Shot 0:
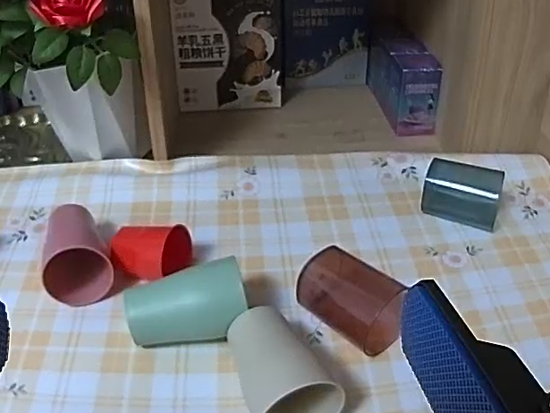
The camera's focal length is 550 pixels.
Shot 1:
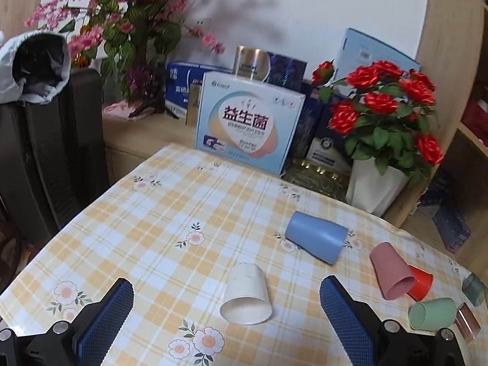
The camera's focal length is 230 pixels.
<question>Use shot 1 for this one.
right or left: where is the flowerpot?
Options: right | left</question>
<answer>right</answer>
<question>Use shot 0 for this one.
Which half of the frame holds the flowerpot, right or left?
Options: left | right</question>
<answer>left</answer>
